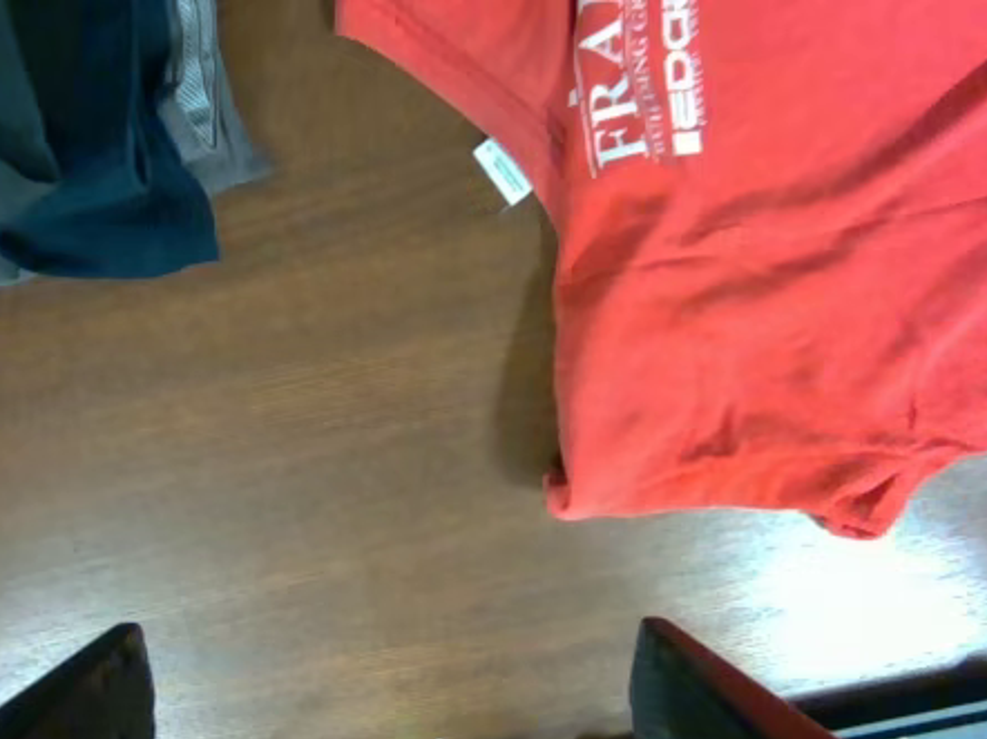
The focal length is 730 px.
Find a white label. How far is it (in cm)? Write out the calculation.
Position in the image: (501, 170)
Edge pixels: (483, 145), (522, 197)
Span in the image = √((522 − 483)² + (197 − 145)²) = 65 px
Actual span ≈ 3.2 cm
Distance from the camera = focal length × actual span ÷ span in the image = 730 × 3.2 ÷ 65 = 35.9 cm
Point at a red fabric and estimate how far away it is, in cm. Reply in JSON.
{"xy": [834, 275], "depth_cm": 37.6}
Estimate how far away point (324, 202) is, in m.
0.366
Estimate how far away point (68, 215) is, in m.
0.295
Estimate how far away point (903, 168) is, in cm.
36.4
